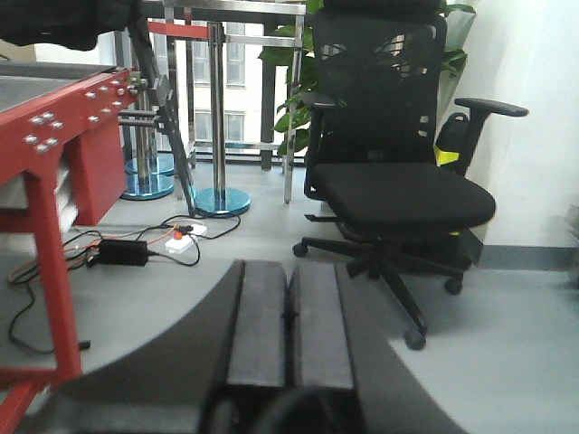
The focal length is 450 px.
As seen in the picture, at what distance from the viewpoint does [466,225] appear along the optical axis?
1.25m

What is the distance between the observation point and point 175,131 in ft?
5.51

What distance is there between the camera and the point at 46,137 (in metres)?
0.79

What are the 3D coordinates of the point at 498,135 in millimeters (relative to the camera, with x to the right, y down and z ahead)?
(824, -229, 1700)

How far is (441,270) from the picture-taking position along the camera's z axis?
163.9 cm

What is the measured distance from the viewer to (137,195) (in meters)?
2.31

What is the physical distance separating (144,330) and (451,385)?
0.91 meters

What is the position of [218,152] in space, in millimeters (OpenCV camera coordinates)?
(-295, -206, 2119)

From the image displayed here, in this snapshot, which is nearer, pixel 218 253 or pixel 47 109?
pixel 47 109

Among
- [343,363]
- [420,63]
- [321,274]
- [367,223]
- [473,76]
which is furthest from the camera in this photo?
[473,76]

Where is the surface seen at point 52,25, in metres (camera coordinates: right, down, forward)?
(-0.526, -0.391, 1.033)

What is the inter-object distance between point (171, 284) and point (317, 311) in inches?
63.48

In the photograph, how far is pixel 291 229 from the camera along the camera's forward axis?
207.7 cm

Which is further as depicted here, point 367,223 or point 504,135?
point 504,135

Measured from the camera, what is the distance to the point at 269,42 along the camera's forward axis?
2.08m

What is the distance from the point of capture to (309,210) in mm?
2280

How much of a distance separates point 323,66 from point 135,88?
654 mm

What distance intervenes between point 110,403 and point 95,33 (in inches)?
47.14

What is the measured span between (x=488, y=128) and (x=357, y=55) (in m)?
0.63

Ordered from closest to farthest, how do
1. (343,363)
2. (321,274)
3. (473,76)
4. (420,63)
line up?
(343,363) → (321,274) → (420,63) → (473,76)

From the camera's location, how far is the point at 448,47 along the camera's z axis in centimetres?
204.5

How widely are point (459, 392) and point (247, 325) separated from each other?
1.32m

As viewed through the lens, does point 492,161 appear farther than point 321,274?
Yes
